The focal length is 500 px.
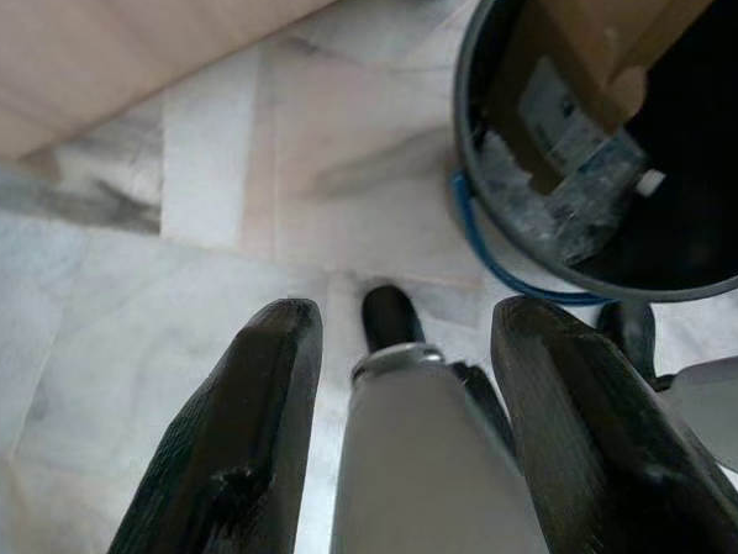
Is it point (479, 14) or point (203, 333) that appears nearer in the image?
point (479, 14)

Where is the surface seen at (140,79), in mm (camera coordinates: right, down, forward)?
(-248, -214, 539)

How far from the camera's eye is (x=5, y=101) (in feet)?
1.518

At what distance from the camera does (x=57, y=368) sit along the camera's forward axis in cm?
64.4

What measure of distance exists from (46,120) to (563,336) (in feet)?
1.990

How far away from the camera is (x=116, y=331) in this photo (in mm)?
644

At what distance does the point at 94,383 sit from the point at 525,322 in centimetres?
68.5

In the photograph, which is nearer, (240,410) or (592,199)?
(240,410)

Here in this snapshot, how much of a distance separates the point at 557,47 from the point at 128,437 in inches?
25.55

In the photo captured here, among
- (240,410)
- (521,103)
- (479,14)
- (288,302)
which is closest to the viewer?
(240,410)

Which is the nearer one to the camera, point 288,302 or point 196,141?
point 288,302

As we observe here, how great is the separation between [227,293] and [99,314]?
0.560ft

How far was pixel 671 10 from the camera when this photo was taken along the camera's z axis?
0.410 m

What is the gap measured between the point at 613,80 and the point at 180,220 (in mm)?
513

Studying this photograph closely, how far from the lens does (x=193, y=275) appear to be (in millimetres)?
644

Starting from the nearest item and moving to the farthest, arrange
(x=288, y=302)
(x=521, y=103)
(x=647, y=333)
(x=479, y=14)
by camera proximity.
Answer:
(x=288, y=302) → (x=479, y=14) → (x=521, y=103) → (x=647, y=333)

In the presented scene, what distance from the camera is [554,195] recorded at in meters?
0.564

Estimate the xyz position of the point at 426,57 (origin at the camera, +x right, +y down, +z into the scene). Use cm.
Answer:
(7.4, -28.5, 64.6)

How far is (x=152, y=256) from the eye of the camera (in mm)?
646

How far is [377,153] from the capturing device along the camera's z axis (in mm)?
643

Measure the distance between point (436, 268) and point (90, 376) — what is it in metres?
0.465

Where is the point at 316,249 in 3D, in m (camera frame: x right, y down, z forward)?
(-0.067, -0.035, 0.640)

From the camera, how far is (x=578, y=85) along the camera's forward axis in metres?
0.419
